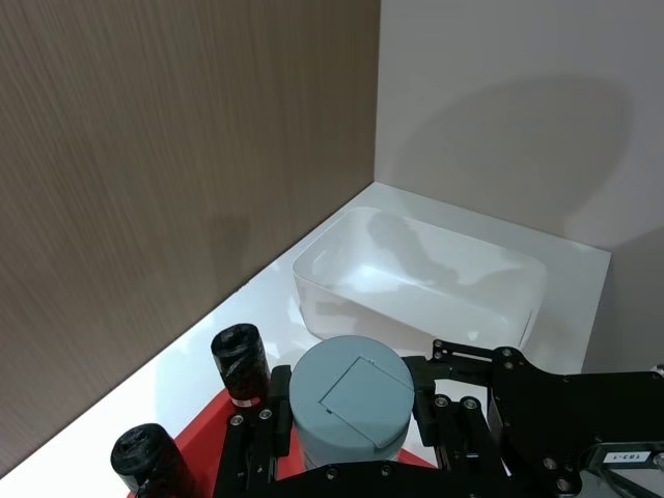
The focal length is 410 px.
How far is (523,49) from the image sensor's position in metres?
0.656

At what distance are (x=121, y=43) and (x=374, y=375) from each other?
414mm

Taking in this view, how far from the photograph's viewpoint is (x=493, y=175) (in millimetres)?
796

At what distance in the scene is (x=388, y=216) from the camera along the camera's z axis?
0.645 metres

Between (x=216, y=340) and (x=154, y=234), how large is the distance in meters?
0.197

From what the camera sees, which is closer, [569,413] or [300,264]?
[569,413]

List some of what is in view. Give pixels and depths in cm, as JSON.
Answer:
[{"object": "white box", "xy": [416, 280], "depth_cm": 67.8}]

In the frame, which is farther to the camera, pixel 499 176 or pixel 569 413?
pixel 499 176

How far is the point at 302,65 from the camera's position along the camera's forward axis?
24.83 inches

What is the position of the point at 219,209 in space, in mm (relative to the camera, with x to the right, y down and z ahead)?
(-165, -49, 590)

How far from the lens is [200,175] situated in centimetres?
54.3

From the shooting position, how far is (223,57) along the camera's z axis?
508 millimetres

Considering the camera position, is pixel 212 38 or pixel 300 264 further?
pixel 300 264

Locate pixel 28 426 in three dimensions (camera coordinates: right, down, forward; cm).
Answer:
(-34.6, 20.8, 45.9)

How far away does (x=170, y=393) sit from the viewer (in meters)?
0.537

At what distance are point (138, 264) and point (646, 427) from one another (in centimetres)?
50.7

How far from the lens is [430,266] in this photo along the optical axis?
0.651m

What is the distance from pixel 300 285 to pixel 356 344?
1.195 feet
